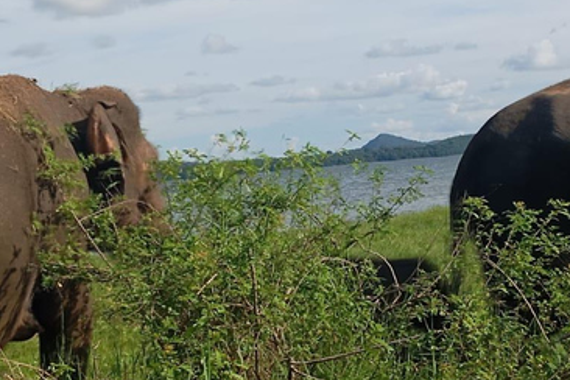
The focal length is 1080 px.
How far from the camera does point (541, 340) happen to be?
16.3ft

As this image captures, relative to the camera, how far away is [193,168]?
4.69 m

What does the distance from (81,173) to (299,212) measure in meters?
1.64

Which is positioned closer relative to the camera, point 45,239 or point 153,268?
point 153,268

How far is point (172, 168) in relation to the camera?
4.77 m

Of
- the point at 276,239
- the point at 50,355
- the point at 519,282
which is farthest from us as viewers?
the point at 50,355

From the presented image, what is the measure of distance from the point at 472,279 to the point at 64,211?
297 cm

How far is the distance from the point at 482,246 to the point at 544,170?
146 cm

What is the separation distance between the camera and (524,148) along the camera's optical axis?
699 centimetres

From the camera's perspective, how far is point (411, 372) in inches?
220

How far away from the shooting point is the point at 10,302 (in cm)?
549

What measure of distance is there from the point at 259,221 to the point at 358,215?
0.65 m

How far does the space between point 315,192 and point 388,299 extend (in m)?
1.53

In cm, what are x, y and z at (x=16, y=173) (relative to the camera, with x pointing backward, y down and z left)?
(-545, -8, 134)

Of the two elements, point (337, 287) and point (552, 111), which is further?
point (552, 111)

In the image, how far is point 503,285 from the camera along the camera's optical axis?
18.6ft

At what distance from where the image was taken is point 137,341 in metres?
5.52

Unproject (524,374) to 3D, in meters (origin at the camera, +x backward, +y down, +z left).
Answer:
(-4.69, 0.80, -1.04)

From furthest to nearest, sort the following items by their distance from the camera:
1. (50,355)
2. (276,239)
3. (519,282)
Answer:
(50,355)
(519,282)
(276,239)

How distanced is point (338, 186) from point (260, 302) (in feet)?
2.52

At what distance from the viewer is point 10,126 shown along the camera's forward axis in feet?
18.6

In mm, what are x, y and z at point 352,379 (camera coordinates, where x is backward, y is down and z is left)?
(-5010, 869, -314)
